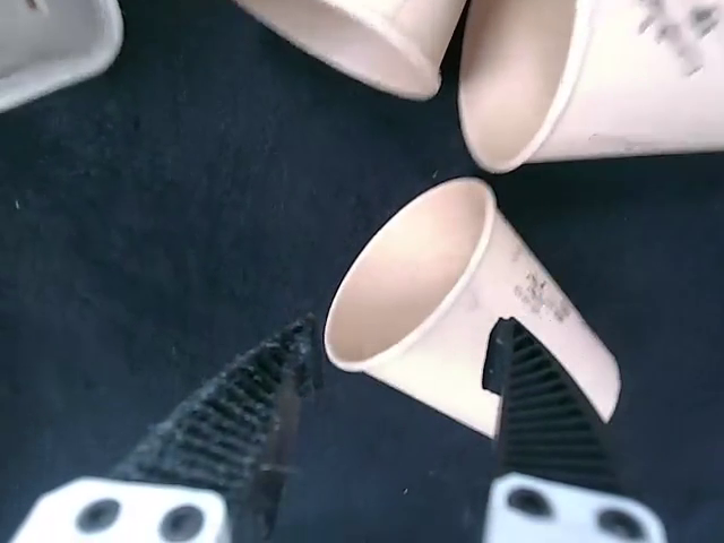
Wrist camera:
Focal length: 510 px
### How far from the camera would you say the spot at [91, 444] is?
Around 24.3cm.

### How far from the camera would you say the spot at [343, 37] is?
Around 17.9cm.

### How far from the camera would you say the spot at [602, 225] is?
Around 20.7cm.

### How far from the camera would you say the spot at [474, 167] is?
Around 19.8cm.

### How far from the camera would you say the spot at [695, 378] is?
Around 23.2cm.

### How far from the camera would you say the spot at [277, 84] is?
Around 18.8cm.

